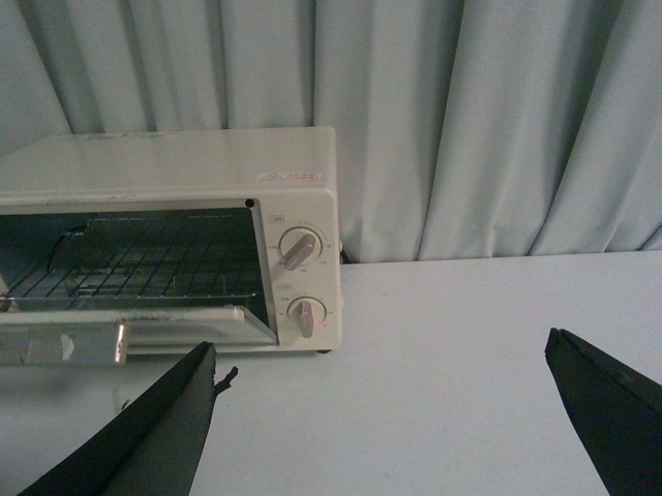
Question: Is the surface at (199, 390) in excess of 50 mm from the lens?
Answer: yep

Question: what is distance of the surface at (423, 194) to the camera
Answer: 546 mm

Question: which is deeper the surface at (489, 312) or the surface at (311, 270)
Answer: the surface at (489, 312)

